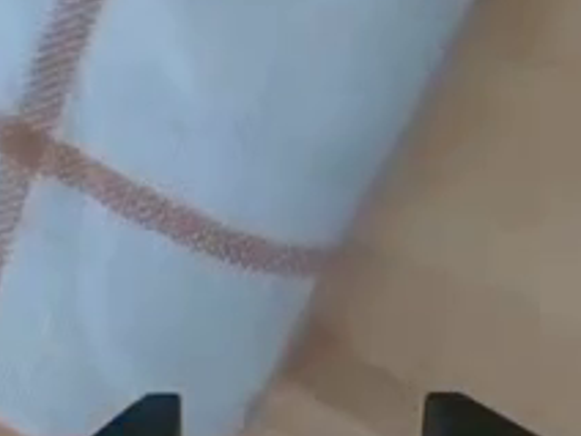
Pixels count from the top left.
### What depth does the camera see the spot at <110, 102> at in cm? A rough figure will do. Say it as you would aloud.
fourteen centimetres

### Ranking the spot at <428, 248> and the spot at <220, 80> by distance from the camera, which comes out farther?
the spot at <428, 248>

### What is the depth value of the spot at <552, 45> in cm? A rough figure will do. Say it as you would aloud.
seventeen centimetres

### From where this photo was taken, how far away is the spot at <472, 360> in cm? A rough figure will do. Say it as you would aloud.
nineteen centimetres

